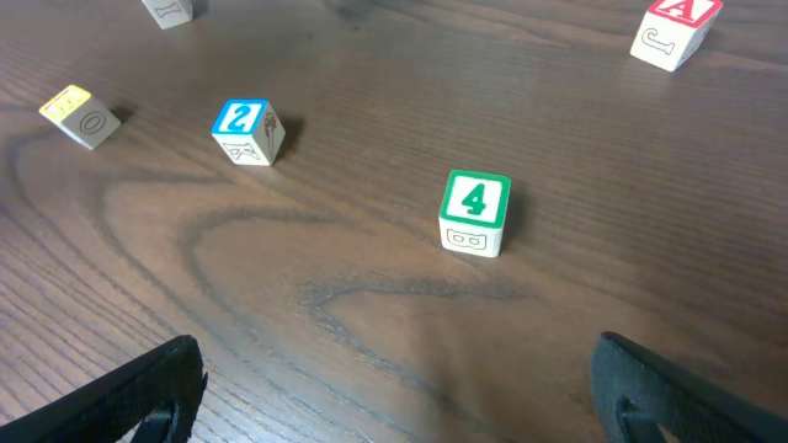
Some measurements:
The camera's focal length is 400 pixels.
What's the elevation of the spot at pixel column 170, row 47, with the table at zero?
Its height is 0 mm.
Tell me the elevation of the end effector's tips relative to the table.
I'd estimate 94 mm.
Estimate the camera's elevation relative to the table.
The camera is at 192 mm.
